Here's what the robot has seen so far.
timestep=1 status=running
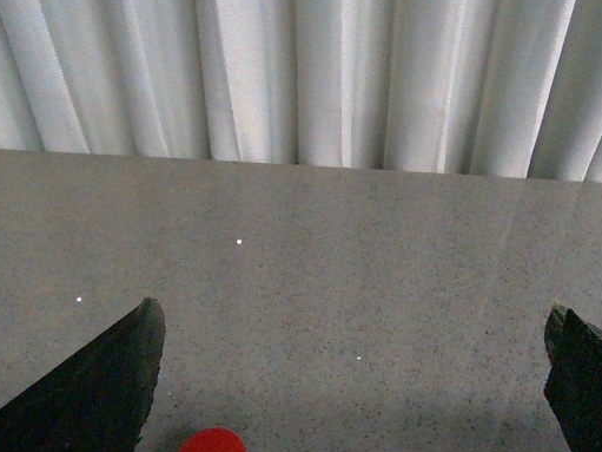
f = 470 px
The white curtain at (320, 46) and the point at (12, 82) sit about 47.1 centimetres from each other.
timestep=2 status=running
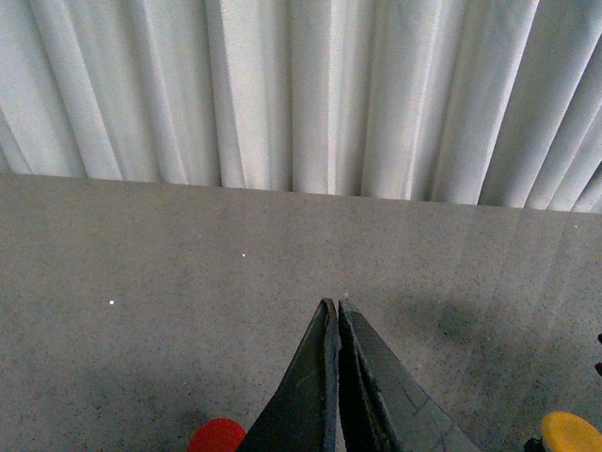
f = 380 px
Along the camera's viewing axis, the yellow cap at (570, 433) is 24.4 centimetres out.
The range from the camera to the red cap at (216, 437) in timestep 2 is 23.8 centimetres.
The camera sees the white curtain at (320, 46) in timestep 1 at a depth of 60.6 centimetres.
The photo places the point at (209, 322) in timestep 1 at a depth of 44.3 centimetres.
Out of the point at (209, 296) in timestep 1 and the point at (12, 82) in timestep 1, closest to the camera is the point at (209, 296) in timestep 1.
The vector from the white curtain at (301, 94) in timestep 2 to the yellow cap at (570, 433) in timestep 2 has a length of 53.5 centimetres.
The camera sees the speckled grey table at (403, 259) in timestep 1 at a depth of 52.5 centimetres.
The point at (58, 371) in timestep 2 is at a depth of 36.6 centimetres.
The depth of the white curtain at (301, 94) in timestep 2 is 60.5 centimetres.
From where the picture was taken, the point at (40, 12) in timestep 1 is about 61.4 centimetres away.
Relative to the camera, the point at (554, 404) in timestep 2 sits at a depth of 34.2 centimetres.
